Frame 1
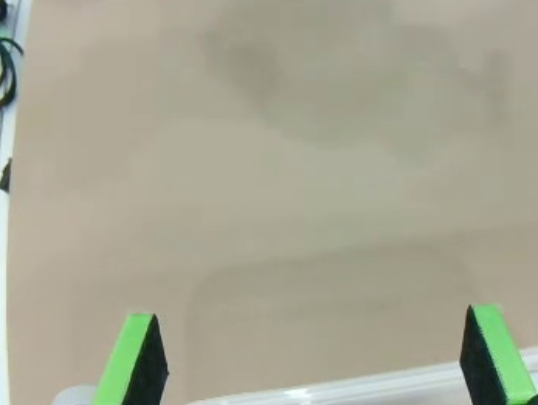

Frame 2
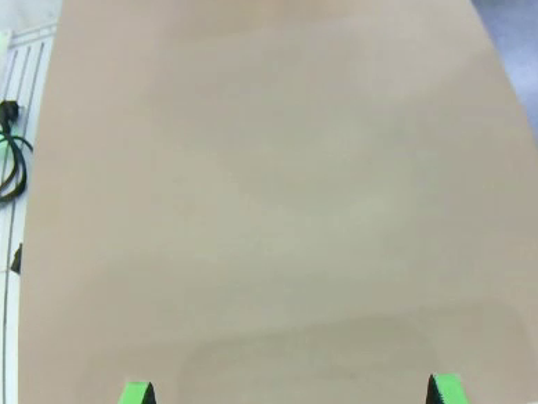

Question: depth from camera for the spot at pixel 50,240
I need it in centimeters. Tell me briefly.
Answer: It's about 52.9 centimeters away.

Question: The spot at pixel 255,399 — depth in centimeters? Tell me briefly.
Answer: About 43.2 centimeters from the camera.

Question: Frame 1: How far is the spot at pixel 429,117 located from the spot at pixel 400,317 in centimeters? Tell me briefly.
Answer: Roughly 18.2 centimeters in a straight line.

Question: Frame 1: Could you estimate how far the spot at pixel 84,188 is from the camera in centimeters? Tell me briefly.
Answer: Roughly 51.8 centimeters.

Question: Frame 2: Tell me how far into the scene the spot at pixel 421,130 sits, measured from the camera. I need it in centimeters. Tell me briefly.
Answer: About 54.5 centimeters.

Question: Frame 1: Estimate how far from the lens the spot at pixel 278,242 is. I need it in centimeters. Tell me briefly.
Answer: Close to 47.9 centimeters.

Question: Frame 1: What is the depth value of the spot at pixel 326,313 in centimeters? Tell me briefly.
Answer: Somewhere near 45.5 centimeters.

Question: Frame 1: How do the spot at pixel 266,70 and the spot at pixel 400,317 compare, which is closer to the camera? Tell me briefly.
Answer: I'd say the spot at pixel 400,317.

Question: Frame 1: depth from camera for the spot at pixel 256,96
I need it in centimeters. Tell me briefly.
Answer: 52.5 centimeters or so.

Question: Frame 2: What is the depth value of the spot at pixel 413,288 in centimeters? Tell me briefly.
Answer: Looks like 46.5 centimeters.

